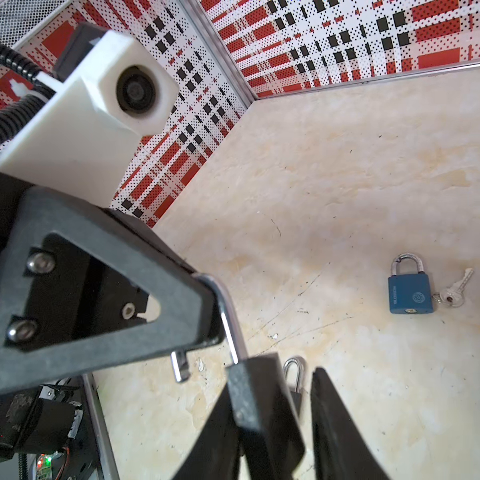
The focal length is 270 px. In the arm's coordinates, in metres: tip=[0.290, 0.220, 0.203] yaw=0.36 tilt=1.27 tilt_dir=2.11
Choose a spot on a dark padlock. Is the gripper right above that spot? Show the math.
Dark padlock: pixel (294, 361)
Spot straight below the gripper: (389, 454)
Gap right in the image ≈ -0.077 m
Gap up in the image ≈ 0.081 m
Image right, in the arm's axes = (cos(yaw), sin(yaw)) = (cos(0.36), sin(0.36)) = (0.936, 0.352)
Image up, in the arm's axes = (-sin(yaw), cos(yaw)) = (-0.352, 0.936)
Move = gap right · image right + gap up · image up = -0.077 · (0.936, 0.352) + 0.081 · (-0.352, 0.936) = (-0.101, 0.049) m
New position = tip + move = (0.290, 0.220) + (-0.101, 0.049) = (0.189, 0.269) m
Distance to move = √((-0.101)² + 0.049²) = 0.112 m
Lined up (within 0.02 m)? 0.112 ≥ 0.02, so no
